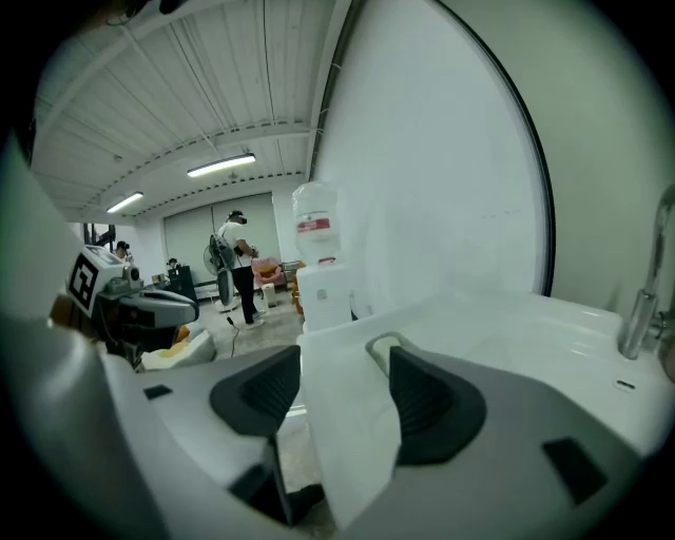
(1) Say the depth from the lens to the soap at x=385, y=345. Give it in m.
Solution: ~0.265 meters.
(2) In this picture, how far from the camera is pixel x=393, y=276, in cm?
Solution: ~88.7 centimeters.
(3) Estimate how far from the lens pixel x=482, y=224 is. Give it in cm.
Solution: ~35.3 centimeters.
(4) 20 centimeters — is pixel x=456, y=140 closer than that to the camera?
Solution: No.
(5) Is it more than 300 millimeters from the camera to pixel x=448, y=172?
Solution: Yes.
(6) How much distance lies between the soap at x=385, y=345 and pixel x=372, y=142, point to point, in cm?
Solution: ~107.1 centimeters.
